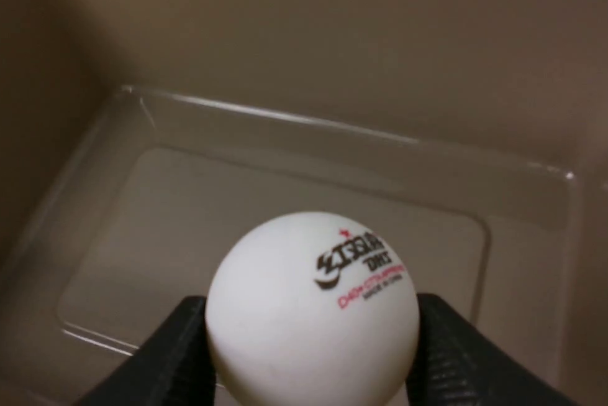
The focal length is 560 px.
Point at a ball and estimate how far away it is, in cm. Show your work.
Location: (313, 310)
Edges: (205, 309), (418, 309)
Apparent span = 418 − 205 = 213 px
True span ≈ 3.8 cm
Depth = focal length × true span / apparent span = 560 × 3.8 / 213 = 10.0 cm
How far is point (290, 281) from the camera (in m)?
0.09
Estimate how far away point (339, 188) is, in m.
0.28
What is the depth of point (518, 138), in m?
0.26
